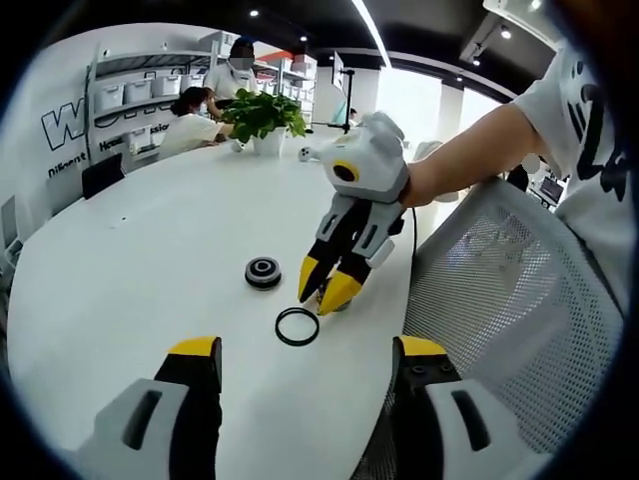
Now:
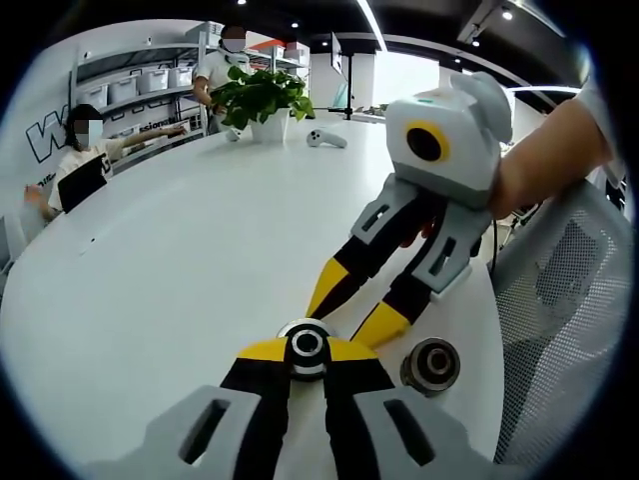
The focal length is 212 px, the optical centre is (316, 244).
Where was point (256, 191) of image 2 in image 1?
[251, 194]
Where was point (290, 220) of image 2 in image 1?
[270, 213]
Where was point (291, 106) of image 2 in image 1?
[287, 125]
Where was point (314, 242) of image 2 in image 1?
[282, 226]
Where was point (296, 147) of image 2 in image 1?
[289, 161]
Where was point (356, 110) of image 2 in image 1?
[357, 125]
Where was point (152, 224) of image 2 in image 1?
[173, 211]
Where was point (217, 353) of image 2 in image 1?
[215, 276]
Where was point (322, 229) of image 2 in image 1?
[290, 219]
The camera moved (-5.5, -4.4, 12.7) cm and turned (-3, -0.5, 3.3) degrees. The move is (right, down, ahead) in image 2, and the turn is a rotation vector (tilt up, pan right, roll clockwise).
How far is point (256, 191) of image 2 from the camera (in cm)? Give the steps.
In image 1: (251, 194)
Lens distortion: small
Corrected for the turn = (251, 194) rotated by (3, 0.5, -3.3) degrees = (249, 186)
Parallax in x = 249 − 256 = -7 px, too small to triangulate
Depth ≈ 34.5 cm
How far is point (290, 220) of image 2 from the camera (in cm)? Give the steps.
In image 1: (270, 213)
Lens distortion: small
Corrected for the turn = (270, 213) rotated by (3, 0.5, -3.3) degrees = (269, 204)
Parallax in x = 269 − 290 = -21 px
Pixels from centre = 269 − 316 = -47 px
Depth = (focal length × move right − pixels from centre × move ahead) ÷ parallax = (212 × (-5.5) − (-47) × 12.7) ÷ (-21) = (-1166 − (-596.9)) ÷ (-21) = -569.1 ÷ (-21) = 27.1 cm
